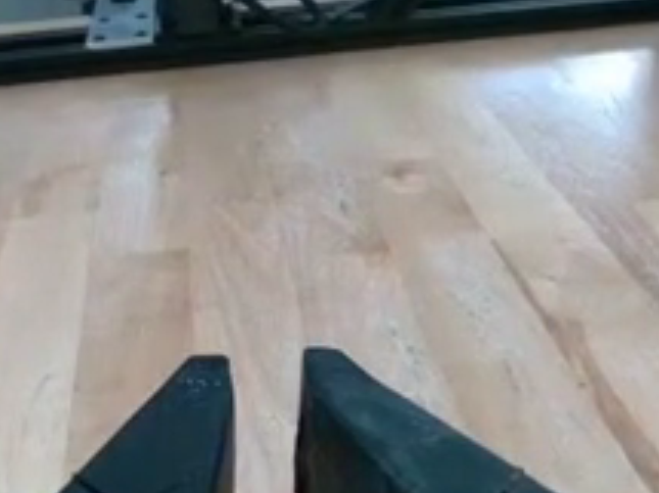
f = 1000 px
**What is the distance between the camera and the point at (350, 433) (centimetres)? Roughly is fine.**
about 9 centimetres

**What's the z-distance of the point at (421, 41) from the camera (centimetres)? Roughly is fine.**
about 74 centimetres

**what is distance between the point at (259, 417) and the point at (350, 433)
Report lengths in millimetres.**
about 278 millimetres

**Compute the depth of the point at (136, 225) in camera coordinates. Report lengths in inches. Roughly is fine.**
about 20 inches

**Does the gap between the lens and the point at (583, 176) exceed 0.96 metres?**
no

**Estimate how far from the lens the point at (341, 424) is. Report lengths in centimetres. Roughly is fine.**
about 9 centimetres

